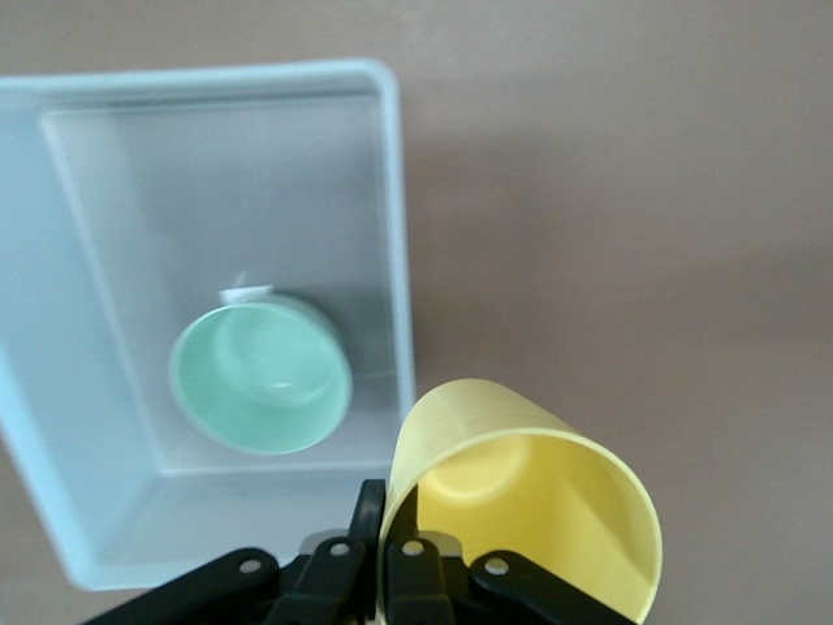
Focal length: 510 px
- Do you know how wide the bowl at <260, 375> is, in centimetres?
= 12.6
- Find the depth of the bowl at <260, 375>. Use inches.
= 15.6
